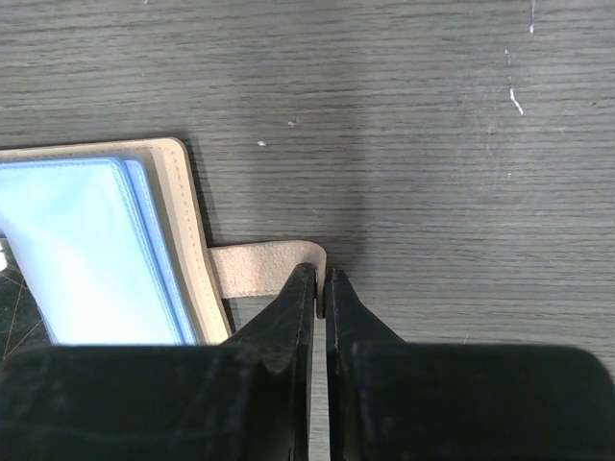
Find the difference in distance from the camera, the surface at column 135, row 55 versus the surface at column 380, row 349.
9.4 centimeters.
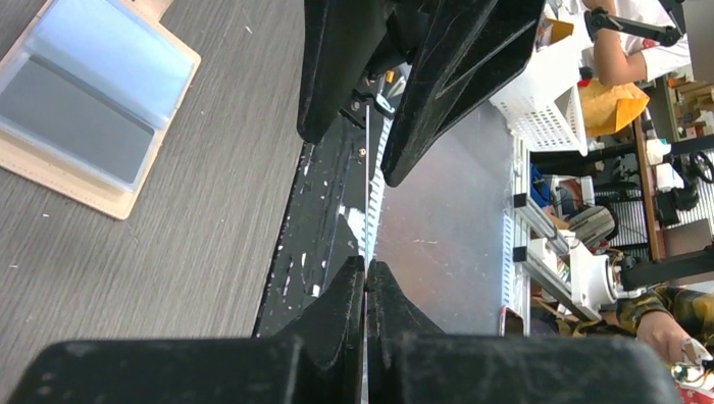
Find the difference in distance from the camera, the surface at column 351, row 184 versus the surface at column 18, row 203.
23.1 centimeters.
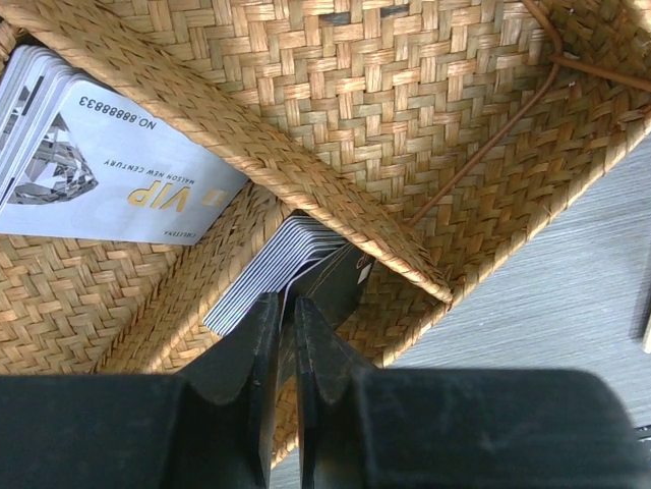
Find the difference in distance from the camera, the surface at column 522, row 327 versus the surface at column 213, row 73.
12.0 centimeters.
